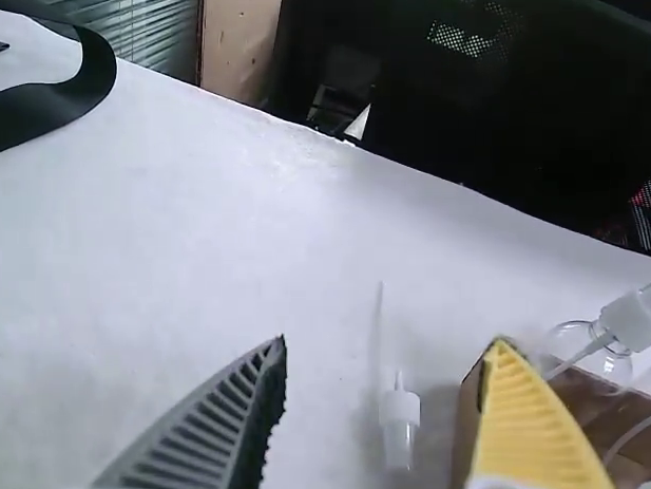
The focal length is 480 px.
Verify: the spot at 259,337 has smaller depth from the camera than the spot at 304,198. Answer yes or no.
yes
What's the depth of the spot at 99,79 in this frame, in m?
0.461 m
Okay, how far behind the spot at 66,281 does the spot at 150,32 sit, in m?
0.667 m
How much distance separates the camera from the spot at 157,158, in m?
0.405 m
